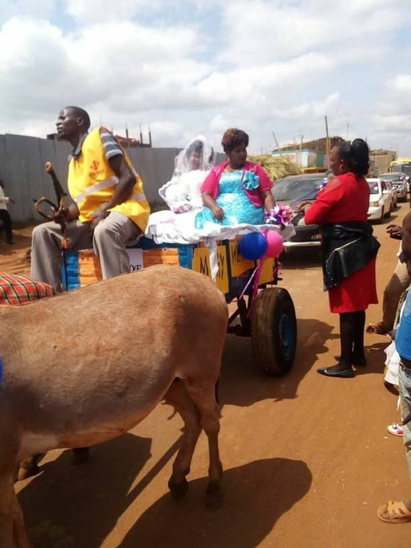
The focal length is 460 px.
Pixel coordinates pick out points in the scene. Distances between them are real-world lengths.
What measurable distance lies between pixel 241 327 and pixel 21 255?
7.88 m

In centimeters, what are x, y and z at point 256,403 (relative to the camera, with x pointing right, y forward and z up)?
(46, 421, -118)

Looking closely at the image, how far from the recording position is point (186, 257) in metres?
3.82

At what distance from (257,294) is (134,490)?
2400 mm

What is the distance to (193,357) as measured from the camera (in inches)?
108

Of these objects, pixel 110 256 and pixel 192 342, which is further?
pixel 110 256

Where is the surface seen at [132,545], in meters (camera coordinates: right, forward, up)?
(-0.42, 2.67, -1.57)

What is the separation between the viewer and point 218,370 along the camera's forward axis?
2959mm

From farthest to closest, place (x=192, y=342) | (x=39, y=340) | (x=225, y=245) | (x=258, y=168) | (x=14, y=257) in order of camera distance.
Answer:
(x=14, y=257)
(x=258, y=168)
(x=225, y=245)
(x=192, y=342)
(x=39, y=340)

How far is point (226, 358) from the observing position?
5332mm

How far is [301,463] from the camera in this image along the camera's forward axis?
11.0 ft

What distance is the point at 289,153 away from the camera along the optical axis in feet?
96.6

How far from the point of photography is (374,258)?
15.1ft

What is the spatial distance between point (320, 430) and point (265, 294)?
4.96 ft

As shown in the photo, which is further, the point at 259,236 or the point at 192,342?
the point at 259,236

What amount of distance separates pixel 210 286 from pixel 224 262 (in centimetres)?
141

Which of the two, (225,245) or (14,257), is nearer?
(225,245)

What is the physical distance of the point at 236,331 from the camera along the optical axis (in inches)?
192

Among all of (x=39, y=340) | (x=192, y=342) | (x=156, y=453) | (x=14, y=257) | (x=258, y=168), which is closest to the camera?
(x=39, y=340)

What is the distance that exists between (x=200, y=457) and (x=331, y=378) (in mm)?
1770

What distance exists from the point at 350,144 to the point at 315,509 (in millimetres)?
3242

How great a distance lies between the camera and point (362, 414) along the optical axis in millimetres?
3934

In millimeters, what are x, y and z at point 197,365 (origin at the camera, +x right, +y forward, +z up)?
(-46, 2781, -551)
